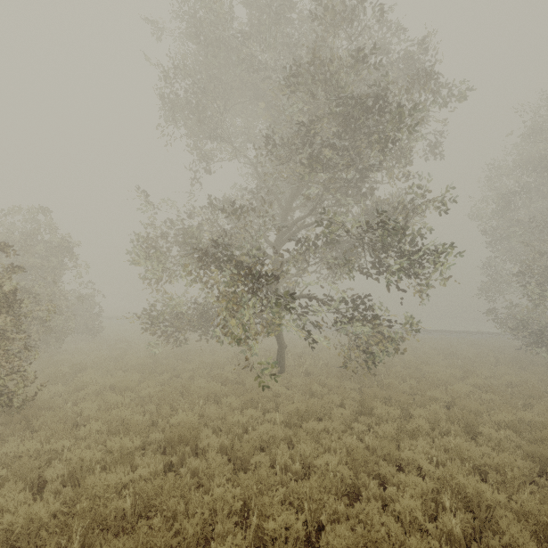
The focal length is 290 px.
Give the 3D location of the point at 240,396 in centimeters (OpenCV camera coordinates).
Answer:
(-117, 423, 985)

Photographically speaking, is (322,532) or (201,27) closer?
(322,532)

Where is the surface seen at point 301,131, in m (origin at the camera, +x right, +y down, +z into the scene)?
(0.77, -3.96, 7.94)

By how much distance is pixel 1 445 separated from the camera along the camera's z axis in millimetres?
5984

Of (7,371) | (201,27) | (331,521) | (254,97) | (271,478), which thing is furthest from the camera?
(254,97)

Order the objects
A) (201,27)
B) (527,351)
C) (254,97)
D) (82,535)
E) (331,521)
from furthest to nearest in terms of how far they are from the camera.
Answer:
(527,351) → (254,97) → (201,27) → (331,521) → (82,535)

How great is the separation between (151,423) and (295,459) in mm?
3997

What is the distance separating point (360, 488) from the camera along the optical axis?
522 centimetres

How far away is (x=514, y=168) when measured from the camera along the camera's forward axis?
65.6ft

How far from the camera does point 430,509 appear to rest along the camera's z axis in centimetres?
450

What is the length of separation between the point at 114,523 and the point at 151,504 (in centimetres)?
57

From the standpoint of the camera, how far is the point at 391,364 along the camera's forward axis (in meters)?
15.6

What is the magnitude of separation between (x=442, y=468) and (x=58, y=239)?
16304mm

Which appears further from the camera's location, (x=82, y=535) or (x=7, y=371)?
(x=7, y=371)

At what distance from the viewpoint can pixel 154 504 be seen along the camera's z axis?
4594mm

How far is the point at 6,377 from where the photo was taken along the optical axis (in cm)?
687

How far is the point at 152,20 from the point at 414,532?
58.0 ft

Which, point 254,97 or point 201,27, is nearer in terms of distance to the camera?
point 201,27

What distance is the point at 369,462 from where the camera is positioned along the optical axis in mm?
5810

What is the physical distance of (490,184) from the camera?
20802mm

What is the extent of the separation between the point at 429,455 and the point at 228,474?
13.9ft

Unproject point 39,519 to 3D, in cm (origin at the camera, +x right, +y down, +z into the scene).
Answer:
(-318, 333, 386)
